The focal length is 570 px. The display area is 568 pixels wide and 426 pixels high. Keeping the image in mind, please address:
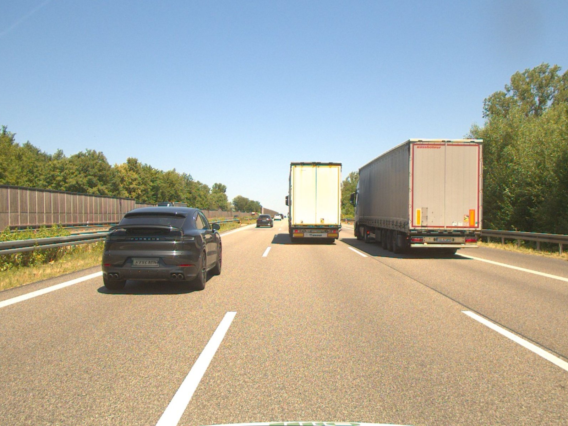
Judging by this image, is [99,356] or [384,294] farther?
[384,294]

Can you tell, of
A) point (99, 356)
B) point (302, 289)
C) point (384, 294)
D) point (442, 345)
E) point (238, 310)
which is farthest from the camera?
point (302, 289)

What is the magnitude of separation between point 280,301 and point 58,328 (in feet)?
12.3

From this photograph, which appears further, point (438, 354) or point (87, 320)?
point (87, 320)

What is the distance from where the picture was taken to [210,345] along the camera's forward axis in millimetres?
6669

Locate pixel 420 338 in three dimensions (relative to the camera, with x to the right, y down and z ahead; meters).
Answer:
(1.69, 1.48, 7.12)

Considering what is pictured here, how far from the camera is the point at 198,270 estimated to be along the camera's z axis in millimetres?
11183

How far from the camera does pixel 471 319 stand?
8391mm

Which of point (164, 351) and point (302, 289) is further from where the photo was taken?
point (302, 289)

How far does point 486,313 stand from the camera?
29.5 feet

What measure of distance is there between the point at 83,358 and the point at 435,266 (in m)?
12.4

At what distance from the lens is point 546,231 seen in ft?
88.6

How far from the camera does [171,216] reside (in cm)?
982

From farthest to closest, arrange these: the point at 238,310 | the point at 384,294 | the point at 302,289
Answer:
the point at 302,289
the point at 384,294
the point at 238,310

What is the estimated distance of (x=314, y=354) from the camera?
20.6 ft

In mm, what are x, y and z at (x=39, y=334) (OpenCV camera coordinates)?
(-3175, 1509, 7446)

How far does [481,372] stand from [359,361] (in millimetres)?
1197

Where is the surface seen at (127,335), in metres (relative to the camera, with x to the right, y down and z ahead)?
(-1.98, 1.48, 7.28)

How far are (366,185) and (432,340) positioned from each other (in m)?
23.7

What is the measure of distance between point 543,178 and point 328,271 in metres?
19.4

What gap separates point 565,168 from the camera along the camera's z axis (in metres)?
26.6

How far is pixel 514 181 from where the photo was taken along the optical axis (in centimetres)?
3339

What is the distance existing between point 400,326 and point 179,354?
3161 mm
